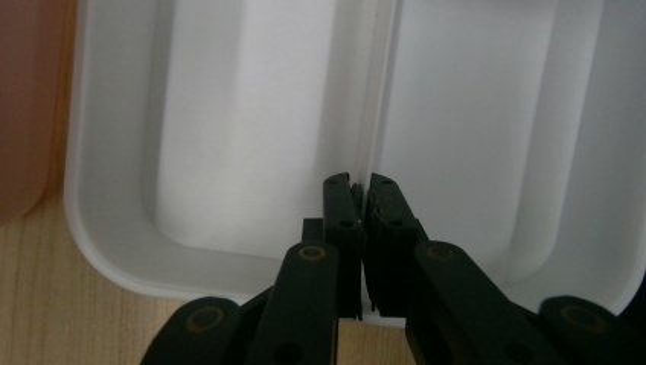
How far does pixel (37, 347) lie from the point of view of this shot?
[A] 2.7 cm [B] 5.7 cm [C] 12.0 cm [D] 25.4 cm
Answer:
C
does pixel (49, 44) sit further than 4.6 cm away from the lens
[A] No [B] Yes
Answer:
B
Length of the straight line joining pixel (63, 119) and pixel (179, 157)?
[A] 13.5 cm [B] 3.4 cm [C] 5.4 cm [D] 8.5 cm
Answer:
C
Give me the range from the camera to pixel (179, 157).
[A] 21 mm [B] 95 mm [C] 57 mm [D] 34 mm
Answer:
B
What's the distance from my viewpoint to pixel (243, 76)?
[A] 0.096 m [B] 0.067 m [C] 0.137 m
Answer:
A
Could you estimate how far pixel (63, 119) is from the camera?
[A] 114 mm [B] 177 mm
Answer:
A
